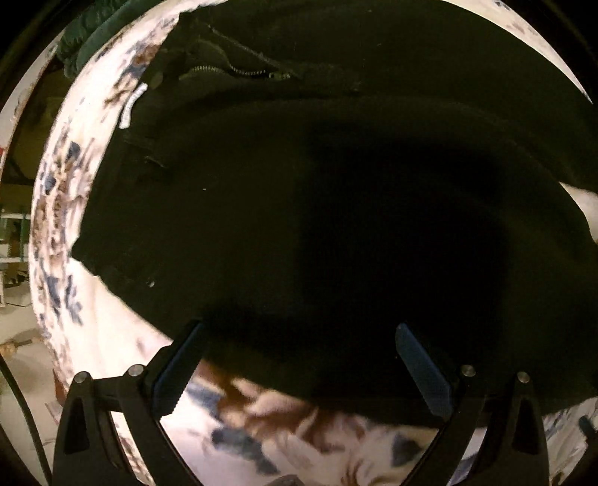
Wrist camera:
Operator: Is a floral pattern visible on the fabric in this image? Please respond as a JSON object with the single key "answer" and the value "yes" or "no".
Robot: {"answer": "yes"}
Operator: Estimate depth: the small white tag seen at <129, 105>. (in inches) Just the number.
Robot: 7.7
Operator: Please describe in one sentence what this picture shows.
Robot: A dark garment with a zipper lies spread over a pale floral-patterned fabric, with the two fingers of a gripper visible at the bottom of the view.
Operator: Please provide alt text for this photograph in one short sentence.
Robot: A dark garment rests on a floral fabric in front of a two-fingered gripper.
